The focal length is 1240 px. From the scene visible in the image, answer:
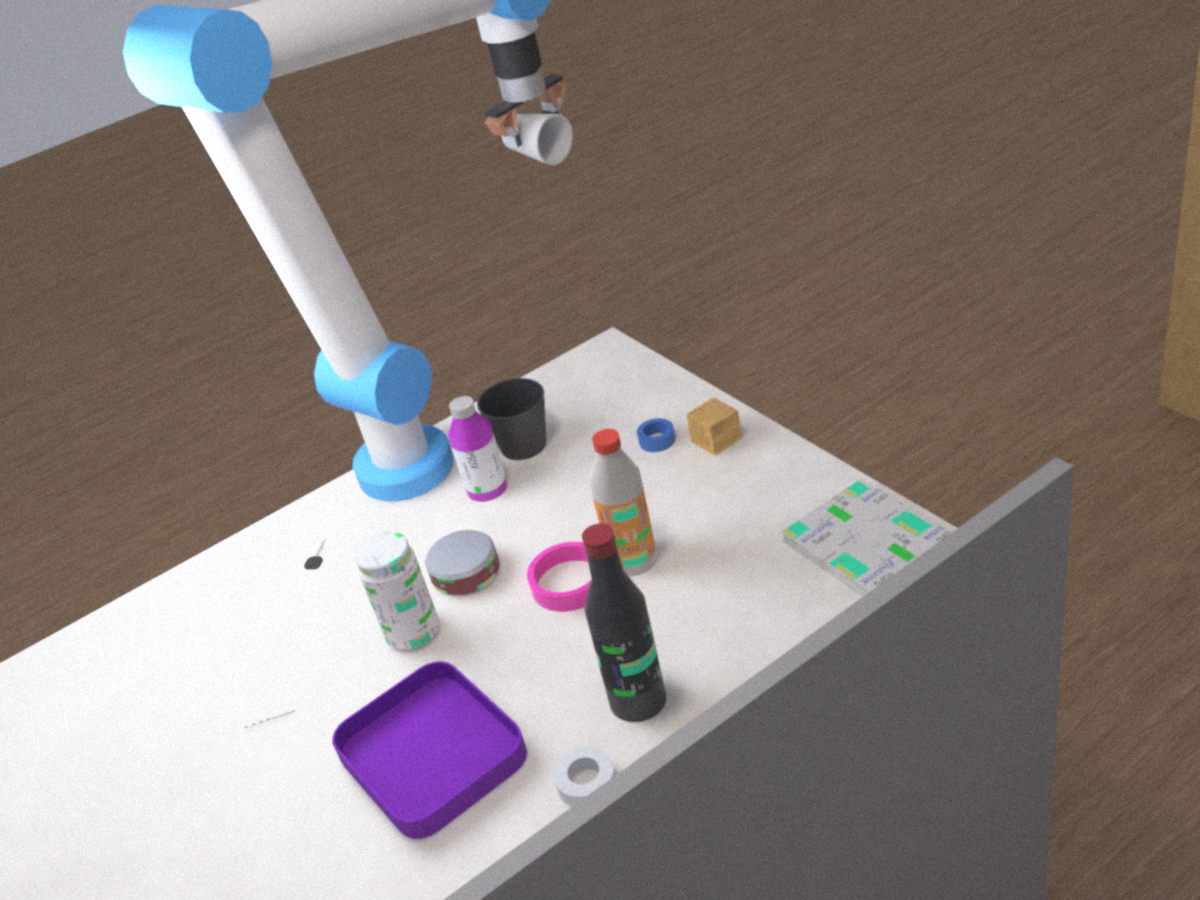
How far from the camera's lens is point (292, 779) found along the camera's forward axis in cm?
127.7

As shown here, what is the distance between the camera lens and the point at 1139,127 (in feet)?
12.037

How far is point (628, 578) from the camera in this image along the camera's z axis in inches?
46.23

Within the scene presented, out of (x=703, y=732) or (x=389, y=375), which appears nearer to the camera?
(x=703, y=732)

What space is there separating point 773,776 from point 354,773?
1.382 feet

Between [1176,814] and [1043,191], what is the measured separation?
2059mm

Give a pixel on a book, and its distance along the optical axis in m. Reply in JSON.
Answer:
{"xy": [863, 536], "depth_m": 1.386}

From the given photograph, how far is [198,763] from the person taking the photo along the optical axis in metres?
1.318

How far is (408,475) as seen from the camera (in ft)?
5.238

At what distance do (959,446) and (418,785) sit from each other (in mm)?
1768

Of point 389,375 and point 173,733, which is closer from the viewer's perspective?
point 173,733

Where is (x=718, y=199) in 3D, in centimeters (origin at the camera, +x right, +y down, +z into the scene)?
(36.3, -76.7, 379.4)

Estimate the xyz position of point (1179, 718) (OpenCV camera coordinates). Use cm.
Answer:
(95.6, 44.3, 204.3)

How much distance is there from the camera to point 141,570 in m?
2.859

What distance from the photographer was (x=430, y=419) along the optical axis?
10.278 ft

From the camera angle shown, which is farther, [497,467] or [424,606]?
[497,467]

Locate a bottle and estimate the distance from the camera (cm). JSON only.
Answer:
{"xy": [621, 632], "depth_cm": 117.5}

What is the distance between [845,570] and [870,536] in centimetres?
6.0

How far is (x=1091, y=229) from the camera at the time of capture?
3274mm
